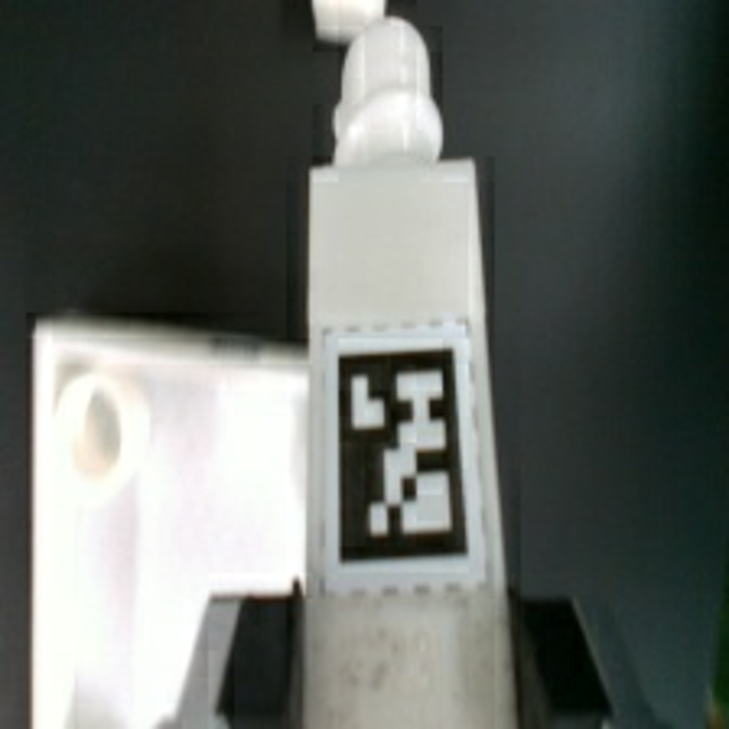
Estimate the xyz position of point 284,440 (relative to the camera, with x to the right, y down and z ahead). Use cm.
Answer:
(-4.2, 2.3, 25.1)

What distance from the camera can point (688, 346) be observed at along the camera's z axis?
0.849ft

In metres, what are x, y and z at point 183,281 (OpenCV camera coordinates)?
(-0.089, -0.021, 0.247)

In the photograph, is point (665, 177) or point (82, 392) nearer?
point (82, 392)

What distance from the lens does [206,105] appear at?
243 millimetres

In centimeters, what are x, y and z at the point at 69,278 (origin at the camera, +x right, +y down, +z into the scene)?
(-14.3, -2.2, 24.6)

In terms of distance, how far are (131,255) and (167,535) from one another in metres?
0.078

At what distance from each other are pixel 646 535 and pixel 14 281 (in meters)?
0.318

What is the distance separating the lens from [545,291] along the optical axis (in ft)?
0.840

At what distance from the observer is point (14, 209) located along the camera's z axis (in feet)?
0.797

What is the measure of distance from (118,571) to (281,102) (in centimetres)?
15.1

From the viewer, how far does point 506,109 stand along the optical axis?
249mm

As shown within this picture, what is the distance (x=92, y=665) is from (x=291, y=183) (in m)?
0.166

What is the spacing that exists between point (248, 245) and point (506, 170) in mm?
127

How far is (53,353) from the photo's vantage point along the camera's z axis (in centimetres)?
20.5

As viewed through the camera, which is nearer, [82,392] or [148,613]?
[82,392]

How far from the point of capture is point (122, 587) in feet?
0.833

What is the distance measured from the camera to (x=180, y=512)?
25.2cm

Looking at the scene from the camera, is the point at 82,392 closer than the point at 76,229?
Yes

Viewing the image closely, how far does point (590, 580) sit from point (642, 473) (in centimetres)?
4.0

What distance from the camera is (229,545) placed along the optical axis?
0.254 metres
